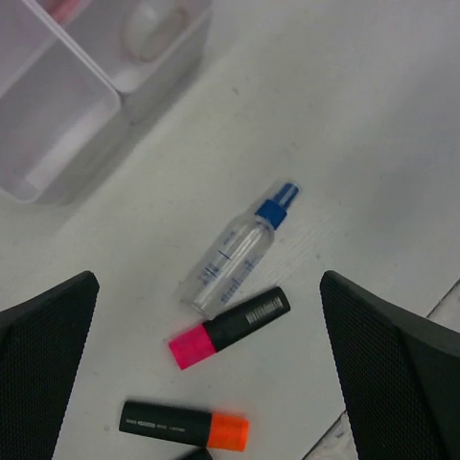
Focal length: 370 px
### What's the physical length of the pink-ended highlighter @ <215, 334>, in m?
0.103 m

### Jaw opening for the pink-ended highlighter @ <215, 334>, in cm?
2.5 cm

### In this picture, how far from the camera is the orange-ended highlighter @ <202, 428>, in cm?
30.3 cm

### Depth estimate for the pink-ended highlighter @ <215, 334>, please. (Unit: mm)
304 mm

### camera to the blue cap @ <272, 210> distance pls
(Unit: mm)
301 mm

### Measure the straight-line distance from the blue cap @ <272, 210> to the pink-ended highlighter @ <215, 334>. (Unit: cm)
11.1 cm

